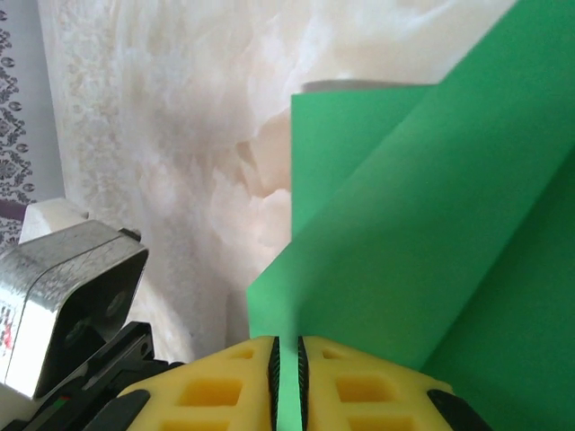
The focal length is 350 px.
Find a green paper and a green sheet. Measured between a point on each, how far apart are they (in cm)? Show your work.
Green paper: at (338, 127), depth ≈ 9.3 cm
Green sheet: at (382, 269), depth ≈ 8.7 cm
Gap in the image plane ≈ 3.8 cm
Depth gap = 9.3 - 8.7 = 0.6 cm
Straight-line distance = √(gap in the image plane² + depth gap²) = √(3.8² + 0.6²) = 3.8 cm
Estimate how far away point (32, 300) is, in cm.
9.4
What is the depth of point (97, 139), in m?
0.313
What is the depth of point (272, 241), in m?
0.126
